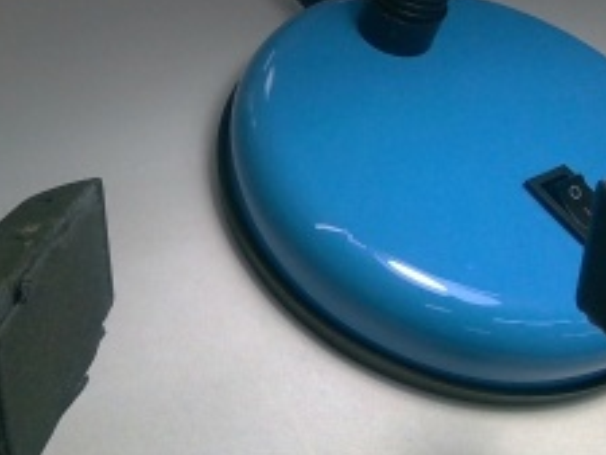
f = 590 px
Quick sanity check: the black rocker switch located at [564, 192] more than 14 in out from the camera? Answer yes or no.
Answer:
No.
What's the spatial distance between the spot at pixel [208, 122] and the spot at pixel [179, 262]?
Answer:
5.2 cm.
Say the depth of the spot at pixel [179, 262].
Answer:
14.7 cm.
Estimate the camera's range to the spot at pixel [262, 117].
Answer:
15.1 cm.
